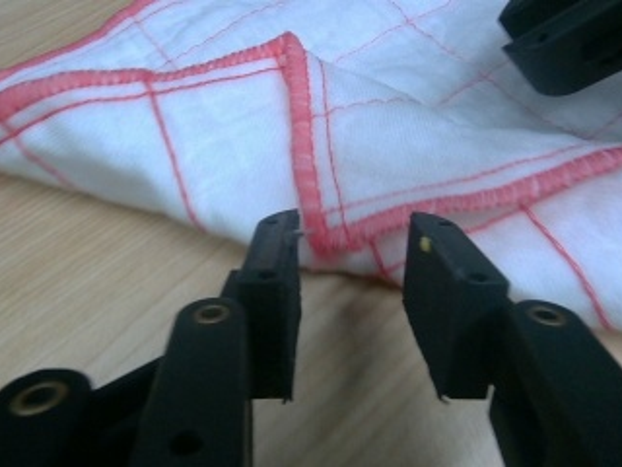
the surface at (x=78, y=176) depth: 144 millimetres
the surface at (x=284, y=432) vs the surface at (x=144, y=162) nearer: the surface at (x=284, y=432)
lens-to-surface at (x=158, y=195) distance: 133 millimetres
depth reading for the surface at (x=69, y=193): 154 millimetres
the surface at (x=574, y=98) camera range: 150 millimetres
